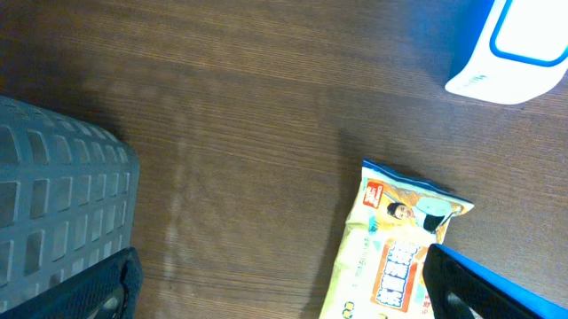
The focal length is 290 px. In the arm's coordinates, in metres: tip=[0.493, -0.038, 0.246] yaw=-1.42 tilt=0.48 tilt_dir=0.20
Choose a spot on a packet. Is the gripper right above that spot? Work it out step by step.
Packet: at (403, 211)
Spot straight below the gripper: (290, 193)
Offset right in the picture ≈ 0.121 m
Offset up in the picture ≈ -0.014 m
Picture right, in the arm's axes = (cos(yaw), sin(yaw)) = (cos(-1.42), sin(-1.42)) = (0.150, -0.989)
Picture up, in the arm's axes = (-sin(yaw), cos(yaw)) = (0.989, 0.150)
Move = offset right · picture right + offset up · picture up = 0.121 · (0.150, -0.989) + (-0.014) · (0.989, 0.150) = (0.004, -0.122) m
Target = tip + move = (0.493, -0.038) + (0.004, -0.122) = (0.497, -0.160) m
Distance to move = √(0.004² + (-0.122)²) = 0.122 m
Lined up (within 0.02 m)? 0.122 ≥ 0.02, so no
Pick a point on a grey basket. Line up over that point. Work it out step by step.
Grey basket: at (69, 169)
Spot straight below the gripper: (290, 193)
Offset right in the picture ≈ -0.159 m
Offset up in the picture ≈ 0.029 m
Picture right, in the arm's axes = (cos(yaw), sin(yaw)) = (cos(-1.42), sin(-1.42)) = (0.150, -0.989)
Picture up, in the arm's axes = (-sin(yaw), cos(yaw)) = (0.989, 0.150)
Move = offset right · picture right + offset up · picture up = -0.159 · (0.150, -0.989) + 0.029 · (0.989, 0.150) = (0.005, 0.162) m
Target = tip + move = (0.493, -0.038) + (0.005, 0.162) = (0.498, 0.124) m
Distance to move = √(0.005² + 0.162²) = 0.162 m
Lined up before the move (within 0.02 m)? 0.162 ≥ 0.02, so no
